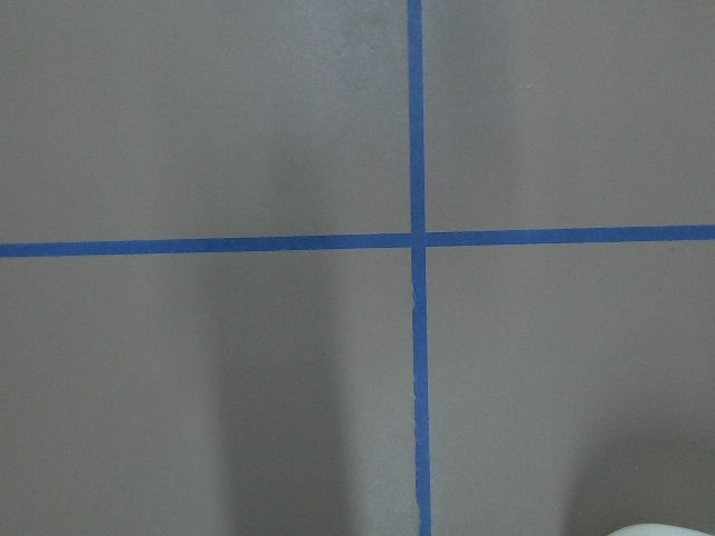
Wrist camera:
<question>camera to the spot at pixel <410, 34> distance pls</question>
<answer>359 millimeters</answer>
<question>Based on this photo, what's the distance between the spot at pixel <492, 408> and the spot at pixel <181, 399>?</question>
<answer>218 millimeters</answer>
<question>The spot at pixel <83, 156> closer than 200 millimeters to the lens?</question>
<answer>No</answer>
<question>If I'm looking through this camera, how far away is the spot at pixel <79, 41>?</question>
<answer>373 millimeters</answer>
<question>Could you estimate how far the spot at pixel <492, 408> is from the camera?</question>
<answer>355 millimeters</answer>
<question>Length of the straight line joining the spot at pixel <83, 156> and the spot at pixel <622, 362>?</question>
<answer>405 millimeters</answer>
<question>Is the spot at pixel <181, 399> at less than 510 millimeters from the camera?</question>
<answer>Yes</answer>
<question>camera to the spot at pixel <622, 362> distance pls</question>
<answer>350 millimeters</answer>
